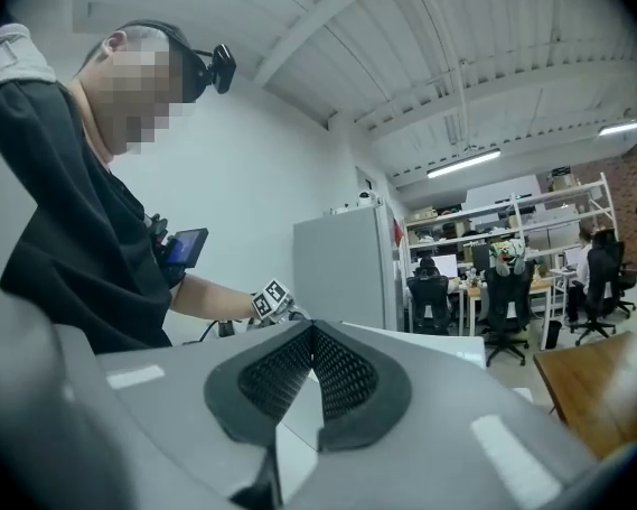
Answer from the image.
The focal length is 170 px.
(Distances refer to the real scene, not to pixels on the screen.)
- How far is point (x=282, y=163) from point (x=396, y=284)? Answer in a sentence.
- Measured point to point, point (x=282, y=163) and point (x=396, y=284) are 110.7 centimetres apart.
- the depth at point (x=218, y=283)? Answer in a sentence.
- In this image, the depth of point (x=218, y=283) is roughly 78.8 centimetres.
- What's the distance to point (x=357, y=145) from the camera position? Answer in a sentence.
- The distance from the camera to point (x=357, y=145) comes out to 158.5 centimetres.
